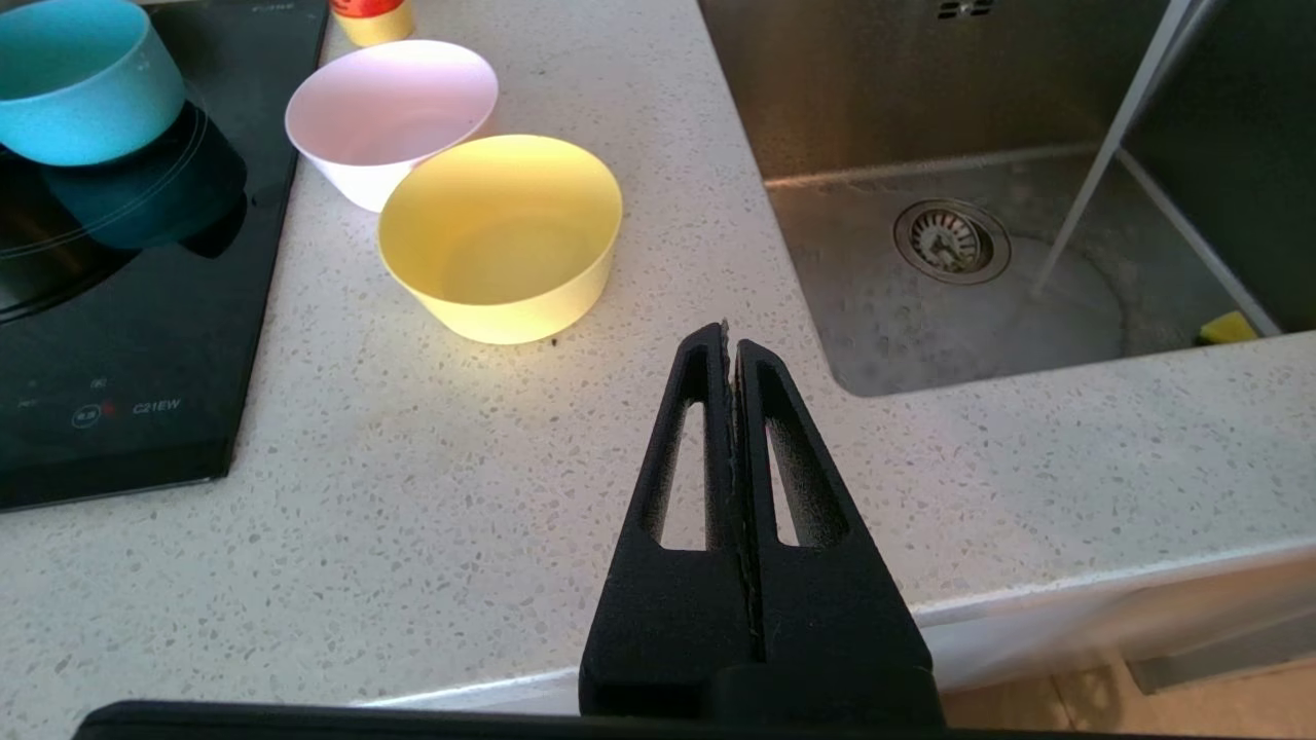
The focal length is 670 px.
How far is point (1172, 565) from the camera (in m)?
0.261
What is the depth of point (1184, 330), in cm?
58.0
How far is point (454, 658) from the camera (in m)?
0.259
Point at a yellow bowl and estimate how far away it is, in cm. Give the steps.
Position in the image: (504, 234)
Edge pixels: (430, 312), (587, 151)
Size in the image = sqrt((587 - 430)^2 + (312 - 151)^2) = 225 px
Actual size: about 11.4 cm
Depth = focal length * actual size / size in the image = 670 * 11.4 / 225 = 33.9 cm
